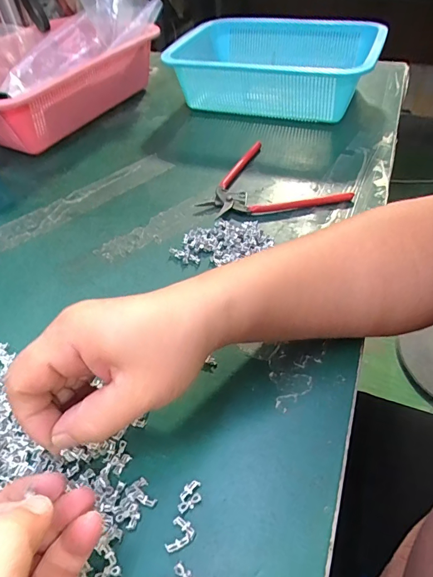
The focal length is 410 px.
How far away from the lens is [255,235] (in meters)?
0.369

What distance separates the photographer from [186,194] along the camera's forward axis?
16.83 inches

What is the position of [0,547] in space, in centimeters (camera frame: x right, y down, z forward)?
(-7.3, 8.7, 13.7)

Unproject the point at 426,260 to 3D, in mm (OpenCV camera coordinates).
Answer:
(133, -17, 257)

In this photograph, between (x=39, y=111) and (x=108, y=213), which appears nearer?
(x=108, y=213)

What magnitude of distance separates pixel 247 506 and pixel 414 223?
0.662ft

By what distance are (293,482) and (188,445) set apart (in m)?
0.064

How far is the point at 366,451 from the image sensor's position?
0.477m

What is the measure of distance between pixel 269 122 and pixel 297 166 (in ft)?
0.352

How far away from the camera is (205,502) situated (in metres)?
0.222

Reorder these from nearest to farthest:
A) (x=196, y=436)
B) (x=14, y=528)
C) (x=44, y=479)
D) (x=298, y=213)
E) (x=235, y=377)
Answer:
(x=14, y=528), (x=44, y=479), (x=196, y=436), (x=235, y=377), (x=298, y=213)

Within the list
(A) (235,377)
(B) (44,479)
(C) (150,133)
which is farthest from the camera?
(C) (150,133)

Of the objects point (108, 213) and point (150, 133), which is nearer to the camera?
point (108, 213)

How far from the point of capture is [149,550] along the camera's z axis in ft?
0.681

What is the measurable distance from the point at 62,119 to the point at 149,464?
0.442 meters

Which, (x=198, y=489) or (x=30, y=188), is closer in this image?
(x=198, y=489)

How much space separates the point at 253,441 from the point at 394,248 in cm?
14.9

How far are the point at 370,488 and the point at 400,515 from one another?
0.038 metres

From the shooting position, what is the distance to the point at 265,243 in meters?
0.362

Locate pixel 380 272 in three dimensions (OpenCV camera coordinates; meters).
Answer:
(0.101, -0.010, 0.251)

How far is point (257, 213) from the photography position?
38.9cm

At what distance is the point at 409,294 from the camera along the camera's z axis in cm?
25.3

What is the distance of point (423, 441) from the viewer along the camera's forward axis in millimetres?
464
